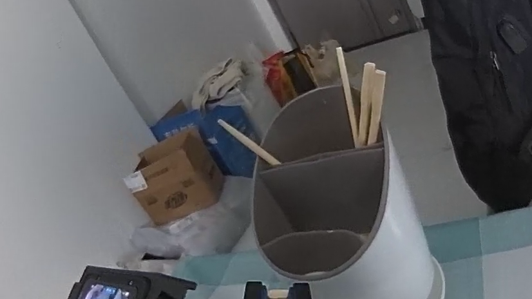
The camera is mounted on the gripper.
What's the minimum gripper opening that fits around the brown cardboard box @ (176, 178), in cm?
Approx. 29.4 centimeters
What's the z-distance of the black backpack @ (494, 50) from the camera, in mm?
Approx. 363 millimeters
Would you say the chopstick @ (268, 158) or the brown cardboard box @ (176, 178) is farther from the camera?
The brown cardboard box
